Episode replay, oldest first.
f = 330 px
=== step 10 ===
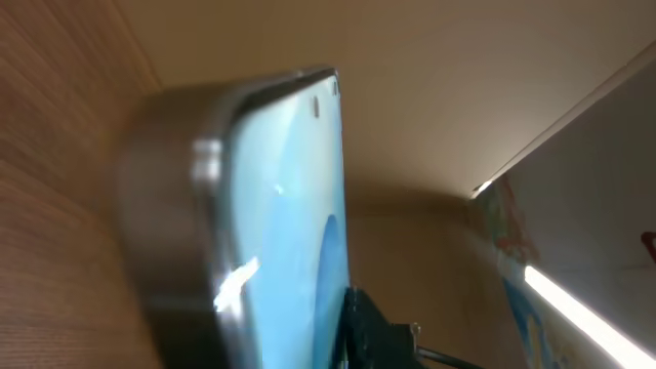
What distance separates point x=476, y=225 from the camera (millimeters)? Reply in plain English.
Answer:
About 1050 mm.
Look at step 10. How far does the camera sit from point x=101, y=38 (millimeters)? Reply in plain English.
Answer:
341 mm or so.
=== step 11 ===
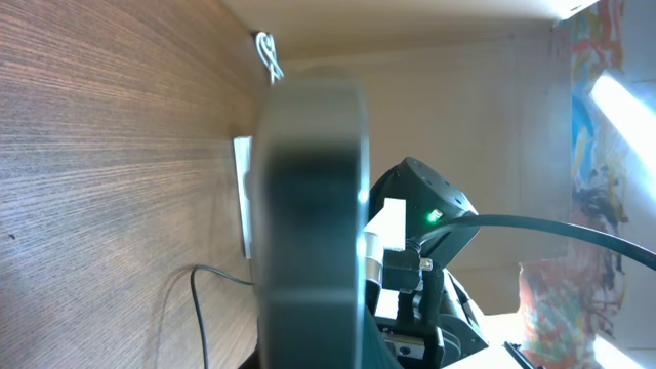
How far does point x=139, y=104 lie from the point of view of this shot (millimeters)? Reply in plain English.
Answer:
Around 296 mm.
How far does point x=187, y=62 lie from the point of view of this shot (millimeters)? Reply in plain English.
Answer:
It's about 391 mm away.
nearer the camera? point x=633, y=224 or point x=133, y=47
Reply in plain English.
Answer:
Point x=133, y=47, by the look of it.
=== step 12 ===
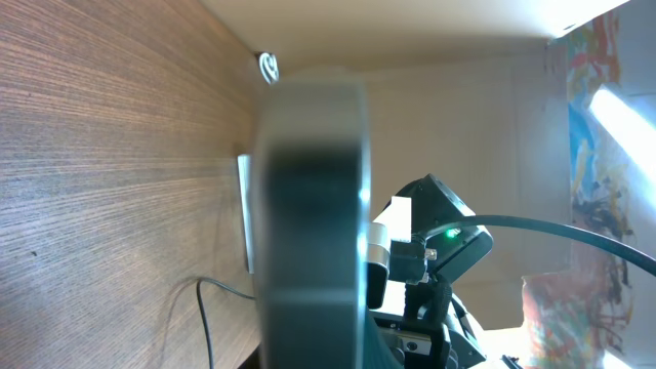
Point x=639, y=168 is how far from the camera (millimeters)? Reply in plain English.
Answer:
It's 2370 mm away.
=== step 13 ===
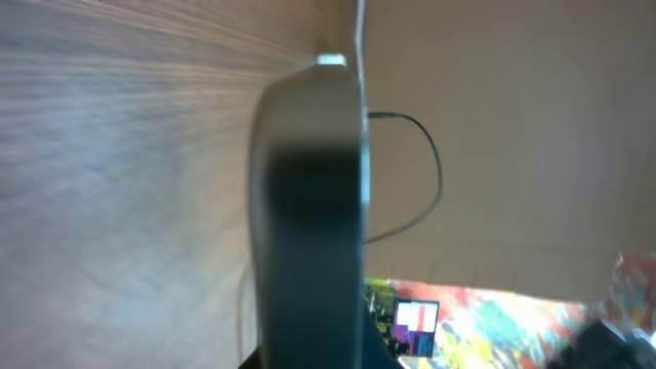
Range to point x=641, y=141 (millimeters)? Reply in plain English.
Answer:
714 mm.
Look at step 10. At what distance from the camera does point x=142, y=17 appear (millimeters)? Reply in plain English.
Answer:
That's 381 mm.
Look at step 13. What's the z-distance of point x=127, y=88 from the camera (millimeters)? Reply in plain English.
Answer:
It's 132 mm away.
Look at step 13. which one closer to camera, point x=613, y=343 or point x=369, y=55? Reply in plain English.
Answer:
Point x=613, y=343 is closest.
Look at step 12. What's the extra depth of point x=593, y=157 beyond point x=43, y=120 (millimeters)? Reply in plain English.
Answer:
I'd say 2189 mm.
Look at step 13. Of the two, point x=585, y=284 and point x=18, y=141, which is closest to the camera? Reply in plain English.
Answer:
Point x=18, y=141 is closer to the camera.
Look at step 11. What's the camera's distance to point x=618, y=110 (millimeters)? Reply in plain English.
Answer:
Looks like 2016 mm.
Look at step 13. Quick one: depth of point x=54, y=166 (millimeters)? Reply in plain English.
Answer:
It's 107 mm away.
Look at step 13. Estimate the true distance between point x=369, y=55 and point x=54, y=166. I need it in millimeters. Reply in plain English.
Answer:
746 mm or so.
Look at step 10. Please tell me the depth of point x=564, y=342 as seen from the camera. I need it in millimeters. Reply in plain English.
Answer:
2392 mm.
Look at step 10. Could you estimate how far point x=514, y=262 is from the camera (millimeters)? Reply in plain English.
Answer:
That's 2626 mm.
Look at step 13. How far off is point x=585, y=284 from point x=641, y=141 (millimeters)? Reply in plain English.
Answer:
They're about 369 mm apart.
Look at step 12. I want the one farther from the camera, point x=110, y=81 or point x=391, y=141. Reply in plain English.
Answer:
Farther: point x=391, y=141
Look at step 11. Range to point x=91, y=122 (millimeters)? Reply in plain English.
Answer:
Estimated at 241 mm.
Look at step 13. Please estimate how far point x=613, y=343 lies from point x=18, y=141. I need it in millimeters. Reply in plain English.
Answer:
Looks like 352 mm.
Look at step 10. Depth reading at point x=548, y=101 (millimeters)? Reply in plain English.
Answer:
Estimated at 641 mm.
